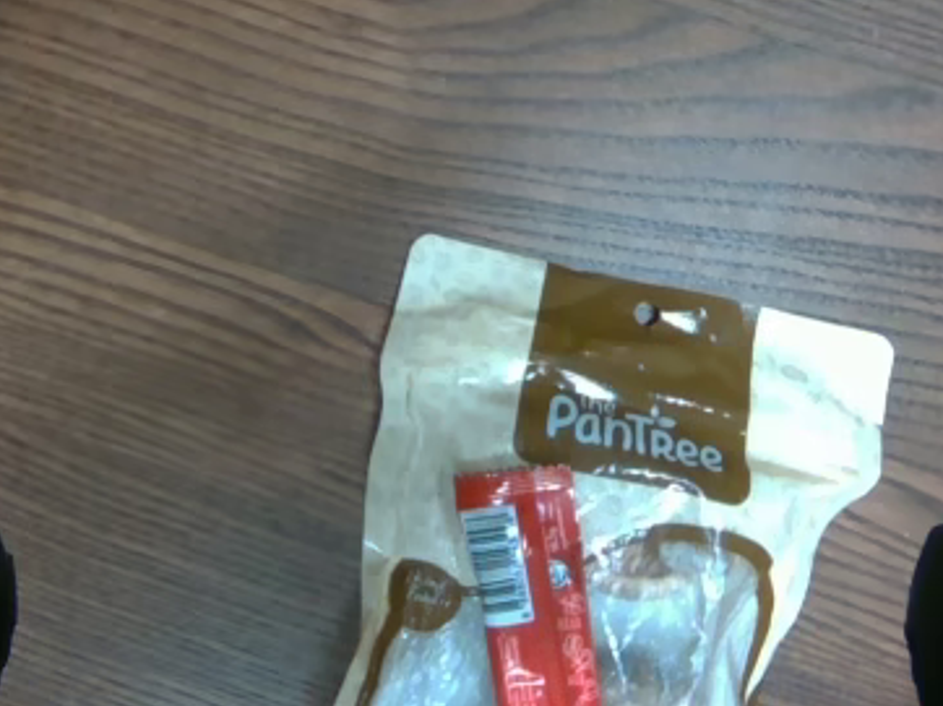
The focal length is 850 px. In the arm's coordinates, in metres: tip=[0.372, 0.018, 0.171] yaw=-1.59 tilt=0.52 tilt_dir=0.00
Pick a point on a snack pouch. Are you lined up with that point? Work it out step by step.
Snack pouch: at (702, 402)
Going straight down, the gripper lands at: (448, 423)
Gap right in the image ≈ 0.077 m
Gap up in the image ≈ 0.007 m
Image right, in the arm's axes = (cos(yaw), sin(yaw)) = (cos(-1.59), sin(-1.59)) = (-0.019, -1.000)
Image up, in the arm's axes = (-sin(yaw), cos(yaw)) = (1.000, -0.019)
Move = gap right · image right + gap up · image up = 0.077 · (-0.019, -1.000) + 0.007 · (1.000, -0.019) = (0.006, -0.077) m
Goal = tip + move = (0.372, 0.018) + (0.006, -0.077) = (0.378, -0.059) m
Distance to move = √(0.006² + (-0.077)²) = 0.077 m
Lined up (within 0.02 m)? 0.077 ≥ 0.02, so no
